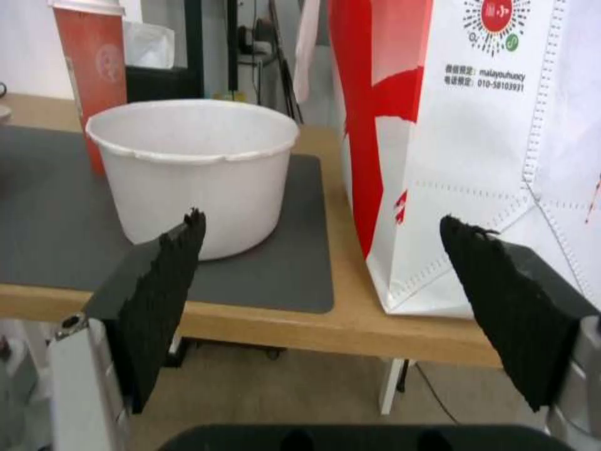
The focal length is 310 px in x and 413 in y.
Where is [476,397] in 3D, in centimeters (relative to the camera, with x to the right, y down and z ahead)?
(71.6, 52.8, 123.0)

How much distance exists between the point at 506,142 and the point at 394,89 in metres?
0.088

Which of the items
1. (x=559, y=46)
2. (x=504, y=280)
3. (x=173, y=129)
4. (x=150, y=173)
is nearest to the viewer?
(x=504, y=280)

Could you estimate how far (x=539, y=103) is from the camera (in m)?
0.219

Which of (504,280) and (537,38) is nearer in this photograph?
(504,280)

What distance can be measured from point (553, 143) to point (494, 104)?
5.0cm

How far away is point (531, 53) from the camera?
0.212 meters

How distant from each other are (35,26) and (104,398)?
43.00 inches

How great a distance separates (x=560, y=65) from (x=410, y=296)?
166 mm

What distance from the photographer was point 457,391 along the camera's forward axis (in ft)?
4.092

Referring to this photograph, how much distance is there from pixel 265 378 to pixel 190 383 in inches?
11.33

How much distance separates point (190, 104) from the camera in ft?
1.446

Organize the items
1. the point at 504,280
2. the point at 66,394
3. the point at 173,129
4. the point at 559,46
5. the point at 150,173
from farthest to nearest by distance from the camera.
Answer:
the point at 173,129, the point at 150,173, the point at 559,46, the point at 504,280, the point at 66,394

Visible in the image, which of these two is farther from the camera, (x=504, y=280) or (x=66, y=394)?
(x=504, y=280)

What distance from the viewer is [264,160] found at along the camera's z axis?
0.299 m

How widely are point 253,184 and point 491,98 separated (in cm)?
20.8

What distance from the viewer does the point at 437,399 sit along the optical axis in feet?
4.009

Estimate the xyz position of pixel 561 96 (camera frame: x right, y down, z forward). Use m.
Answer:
(0.187, -0.069, 0.216)

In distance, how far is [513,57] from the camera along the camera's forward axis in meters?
0.215

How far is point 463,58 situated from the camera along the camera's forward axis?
0.719 ft

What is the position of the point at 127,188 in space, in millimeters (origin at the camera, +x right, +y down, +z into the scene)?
(-161, -26, 283)

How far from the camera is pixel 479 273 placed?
0.107m

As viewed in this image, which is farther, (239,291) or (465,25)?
(239,291)
